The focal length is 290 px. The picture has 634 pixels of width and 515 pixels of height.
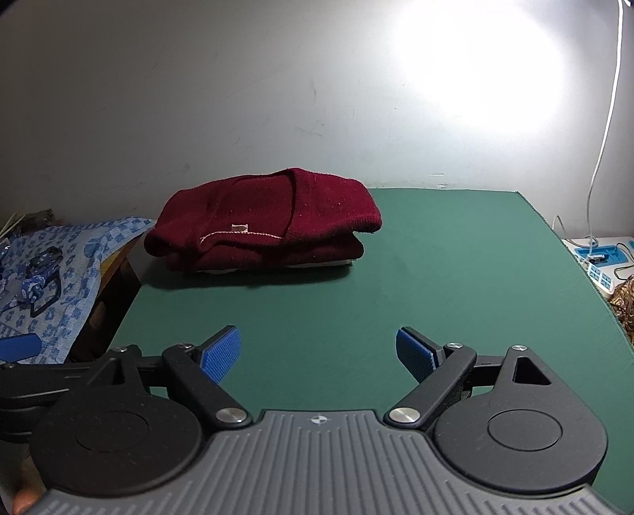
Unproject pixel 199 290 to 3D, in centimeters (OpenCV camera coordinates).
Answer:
(-17.1, 4.4, 39.5)

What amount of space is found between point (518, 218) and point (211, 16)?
0.768m

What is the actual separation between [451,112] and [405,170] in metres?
0.170

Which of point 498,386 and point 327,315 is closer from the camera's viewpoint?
point 498,386

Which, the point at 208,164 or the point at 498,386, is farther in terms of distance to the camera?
the point at 208,164

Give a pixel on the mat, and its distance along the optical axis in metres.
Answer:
[436, 285], 0.400 metres

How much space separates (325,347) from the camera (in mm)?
324

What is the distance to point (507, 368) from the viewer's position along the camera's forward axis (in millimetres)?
73

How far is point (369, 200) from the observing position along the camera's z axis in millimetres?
371

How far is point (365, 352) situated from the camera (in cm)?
31.7

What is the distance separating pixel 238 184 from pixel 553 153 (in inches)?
29.85

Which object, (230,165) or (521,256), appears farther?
(230,165)

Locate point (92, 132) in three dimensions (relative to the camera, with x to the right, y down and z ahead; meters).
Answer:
(-0.560, -0.310, 0.517)

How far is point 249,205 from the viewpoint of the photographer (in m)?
0.385

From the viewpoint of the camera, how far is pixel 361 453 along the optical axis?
0.047m

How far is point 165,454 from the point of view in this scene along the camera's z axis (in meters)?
0.040

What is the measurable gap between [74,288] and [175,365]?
1.732ft

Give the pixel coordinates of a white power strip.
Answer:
(605, 283)

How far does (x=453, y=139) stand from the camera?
0.568 metres
